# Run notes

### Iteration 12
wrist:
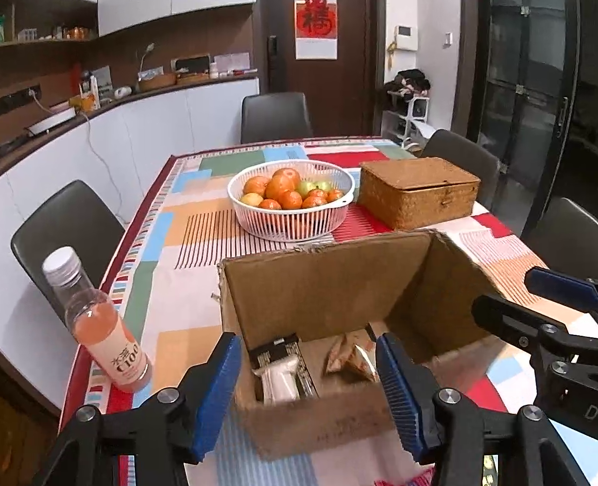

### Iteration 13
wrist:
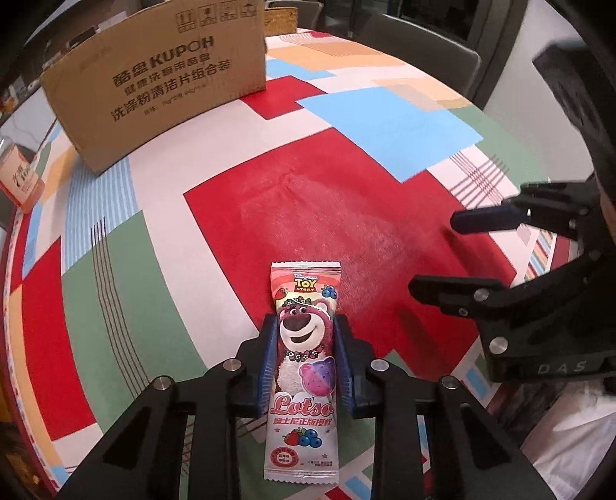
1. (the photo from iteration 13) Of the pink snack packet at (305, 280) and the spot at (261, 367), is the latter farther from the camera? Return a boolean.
false
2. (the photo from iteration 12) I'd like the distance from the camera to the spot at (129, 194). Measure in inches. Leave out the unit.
65.0
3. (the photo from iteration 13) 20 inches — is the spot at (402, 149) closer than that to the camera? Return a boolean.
true
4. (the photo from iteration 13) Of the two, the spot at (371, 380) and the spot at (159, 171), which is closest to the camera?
spot at (371, 380)
